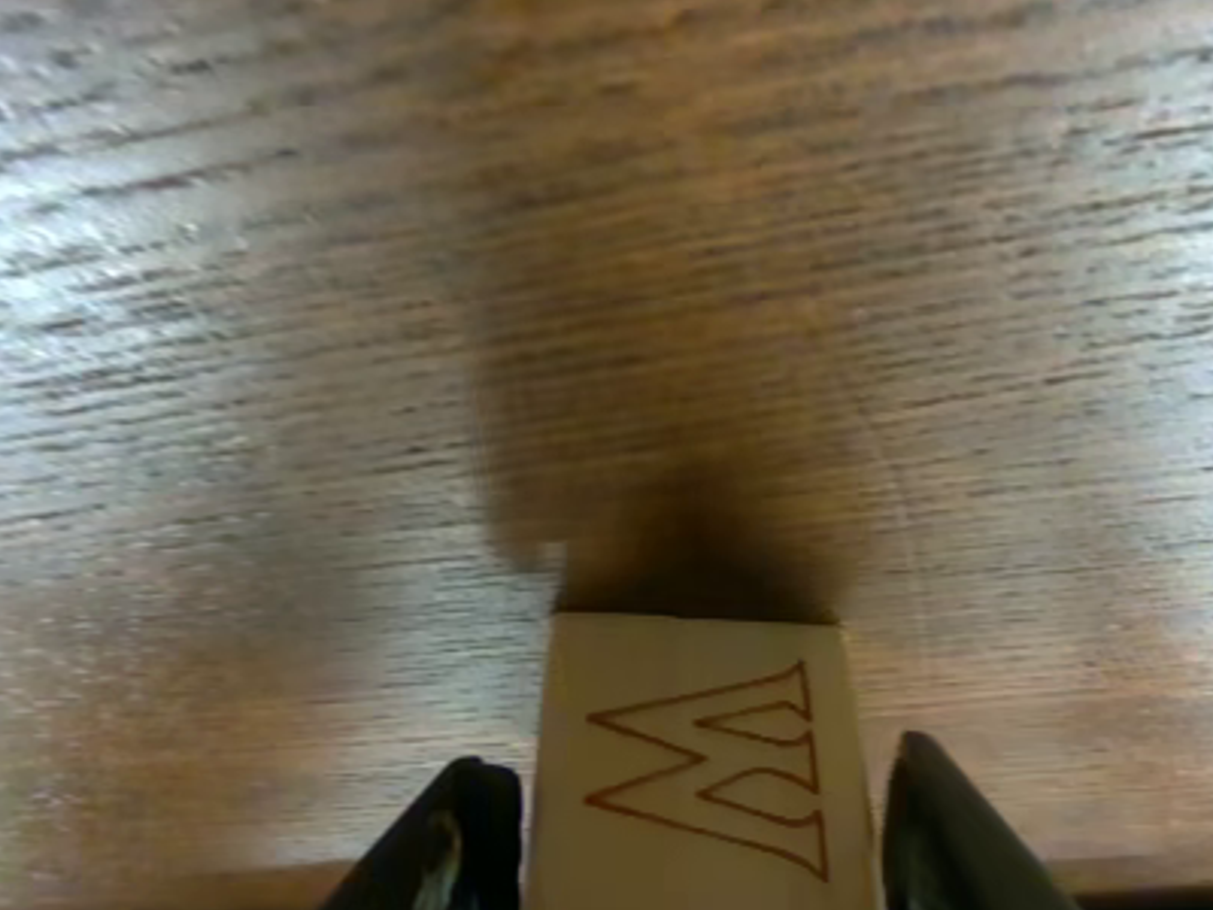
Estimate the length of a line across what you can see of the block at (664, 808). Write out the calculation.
Actual size ≈ 2.9 cm
Edges: (532, 808), (868, 808)
Size in pixels = 868 - 532 = 336 px
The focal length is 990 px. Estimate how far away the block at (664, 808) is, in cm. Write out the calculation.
Depth = focal length × actual size / size in pixels = 990 × 2.9 / 336 = 8.5 cm
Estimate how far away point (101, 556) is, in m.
0.09
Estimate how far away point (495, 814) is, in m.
0.09
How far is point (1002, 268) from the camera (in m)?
0.07
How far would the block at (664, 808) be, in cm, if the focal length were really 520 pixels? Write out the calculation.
Depth = focal length × actual size / size in pixels = 520 × 2.9 / 336 = 4.5 cm
